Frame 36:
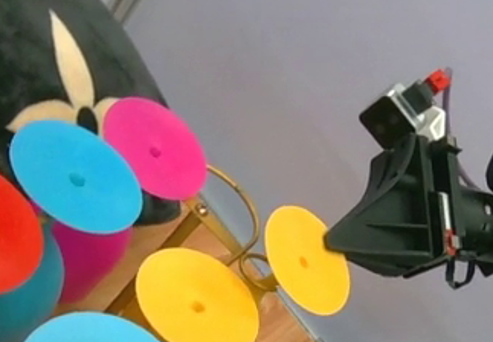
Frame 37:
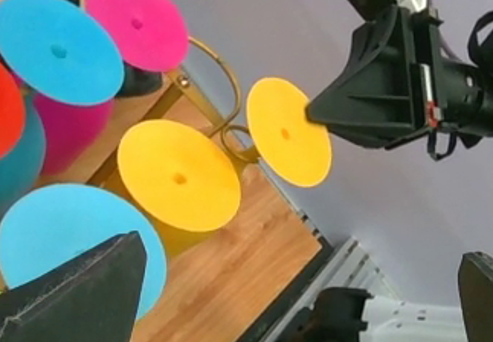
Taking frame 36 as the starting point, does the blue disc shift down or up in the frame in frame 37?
up
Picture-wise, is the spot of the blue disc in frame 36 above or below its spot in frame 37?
below
